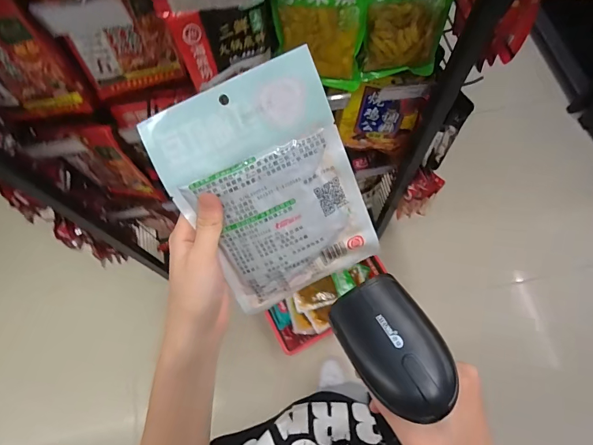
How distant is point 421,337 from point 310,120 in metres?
0.183

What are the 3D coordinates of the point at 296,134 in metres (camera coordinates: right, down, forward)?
(0.000, -0.069, 0.285)

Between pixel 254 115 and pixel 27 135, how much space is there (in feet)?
2.418

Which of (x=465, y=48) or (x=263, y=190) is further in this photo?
(x=465, y=48)

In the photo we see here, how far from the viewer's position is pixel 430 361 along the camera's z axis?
0.851 feet

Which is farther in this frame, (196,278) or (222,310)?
(222,310)

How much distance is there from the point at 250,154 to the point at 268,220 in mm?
57

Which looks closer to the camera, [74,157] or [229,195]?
[229,195]

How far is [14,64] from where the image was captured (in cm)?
56.7

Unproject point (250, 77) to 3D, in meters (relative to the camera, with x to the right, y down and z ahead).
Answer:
(-0.034, -0.106, 0.264)

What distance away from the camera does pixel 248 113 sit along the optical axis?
0.899ft

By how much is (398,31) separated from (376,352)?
552mm

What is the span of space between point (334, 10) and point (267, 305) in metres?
0.472

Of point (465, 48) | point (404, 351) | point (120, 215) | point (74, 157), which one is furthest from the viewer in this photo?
point (120, 215)

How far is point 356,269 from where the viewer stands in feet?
4.275

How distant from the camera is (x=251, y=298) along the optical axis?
13.63 inches

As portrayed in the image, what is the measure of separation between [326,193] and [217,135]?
99 mm

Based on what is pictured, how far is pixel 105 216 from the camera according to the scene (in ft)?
3.210

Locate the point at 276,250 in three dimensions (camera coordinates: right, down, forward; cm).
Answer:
(-1.8, 2.4, 32.0)

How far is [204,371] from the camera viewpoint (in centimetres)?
30.7

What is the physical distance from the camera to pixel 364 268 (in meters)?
1.279

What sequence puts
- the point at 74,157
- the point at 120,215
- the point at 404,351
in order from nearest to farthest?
the point at 404,351, the point at 74,157, the point at 120,215

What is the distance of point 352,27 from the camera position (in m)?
0.590
